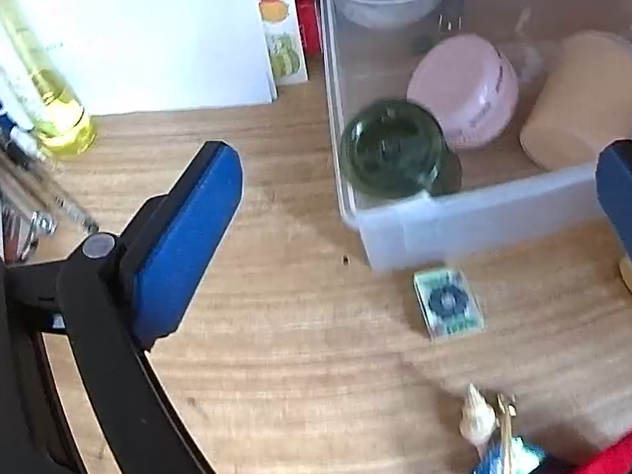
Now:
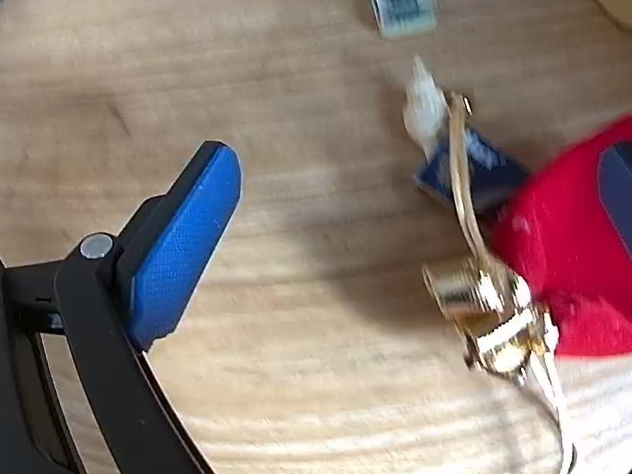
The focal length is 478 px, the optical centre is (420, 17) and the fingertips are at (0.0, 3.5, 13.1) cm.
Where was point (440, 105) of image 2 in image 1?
[492, 423]
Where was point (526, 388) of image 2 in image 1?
out of view
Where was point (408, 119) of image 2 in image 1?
[464, 431]
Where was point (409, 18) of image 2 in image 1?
[459, 329]
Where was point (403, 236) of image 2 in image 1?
out of view
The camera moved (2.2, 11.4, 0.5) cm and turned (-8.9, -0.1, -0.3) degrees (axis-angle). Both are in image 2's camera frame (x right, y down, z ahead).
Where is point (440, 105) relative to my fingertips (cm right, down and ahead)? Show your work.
Same point in image 1: (492, 423)
Lens distortion: too large to triangulate
Depth by eye ≈ 16.4 cm
Right of the camera = (x - centre x) × depth / focal length = (440 - 420) × 16.4 / 478 = 0.7 cm
Down from the camera = (y - centre y) × depth / focal length = (105 - 17) × 16.4 / 478 = 3.0 cm
Offset = (right, down, depth) - fingertips = (0.7, 3.0, 16.4) - (0.0, 3.5, 13.1) = (0.7, -0.5, 3.3) cm
Between the fingers? no
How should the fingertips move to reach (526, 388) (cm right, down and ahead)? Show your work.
Same point in image 1: out of view, so can't triangulate
Depth by eye ≈ 11.2 cm
Right of the camera ≈ 3.3 cm
Down from the camera ≈ 11.5 cm
Offset = (right, down, depth) - fingertips = (3.3, 11.5, 11.2) - (0.0, 3.5, 13.1) = (3.3, 8.0, -1.9) cm
Between the fingers? no
